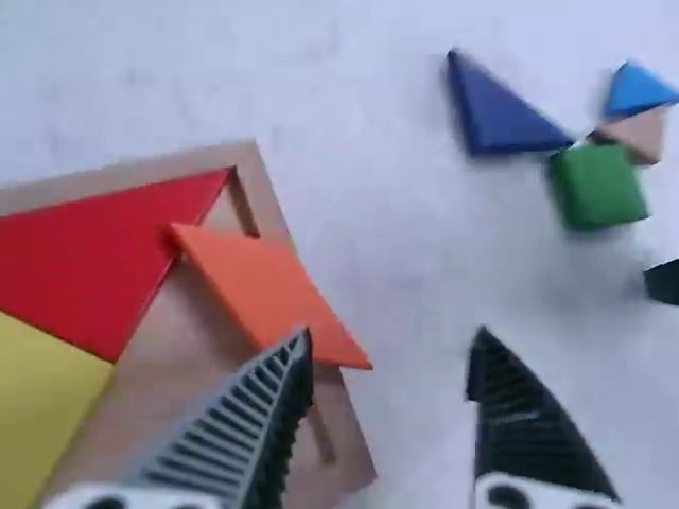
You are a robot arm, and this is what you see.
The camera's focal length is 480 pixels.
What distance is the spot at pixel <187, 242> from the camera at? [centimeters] Depth: 15.5 centimeters.
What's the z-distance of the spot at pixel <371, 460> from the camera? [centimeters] Around 15.9 centimeters.
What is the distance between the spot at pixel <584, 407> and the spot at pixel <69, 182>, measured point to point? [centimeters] They're about 20.0 centimeters apart.
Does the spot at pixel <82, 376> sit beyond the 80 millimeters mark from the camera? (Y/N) Y
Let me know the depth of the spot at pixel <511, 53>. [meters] I'd say 0.225 meters.
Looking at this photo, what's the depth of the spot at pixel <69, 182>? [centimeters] I'd say 15.9 centimeters.
